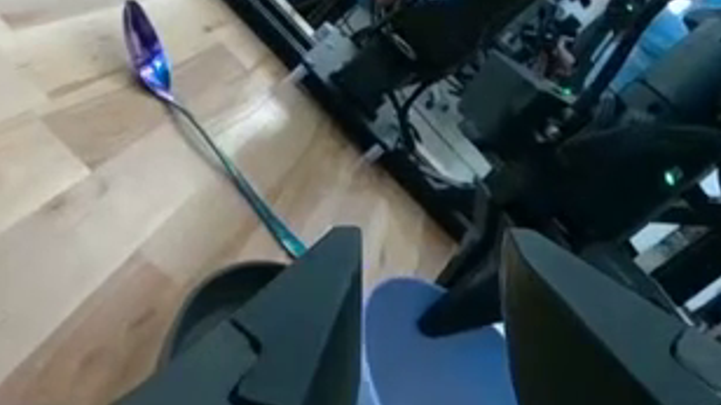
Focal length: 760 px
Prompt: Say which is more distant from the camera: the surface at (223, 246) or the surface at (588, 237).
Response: The surface at (223, 246).

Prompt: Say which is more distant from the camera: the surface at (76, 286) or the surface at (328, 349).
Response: The surface at (76, 286).

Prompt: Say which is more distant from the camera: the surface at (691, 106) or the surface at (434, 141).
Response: The surface at (434, 141).

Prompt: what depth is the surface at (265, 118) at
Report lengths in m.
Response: Around 0.626 meters.

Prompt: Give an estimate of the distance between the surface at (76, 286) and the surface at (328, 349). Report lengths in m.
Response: Around 0.288 meters.

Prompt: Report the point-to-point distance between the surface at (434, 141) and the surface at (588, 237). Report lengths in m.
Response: Around 0.478 meters.

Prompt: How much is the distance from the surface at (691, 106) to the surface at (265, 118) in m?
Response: Around 0.368 meters.

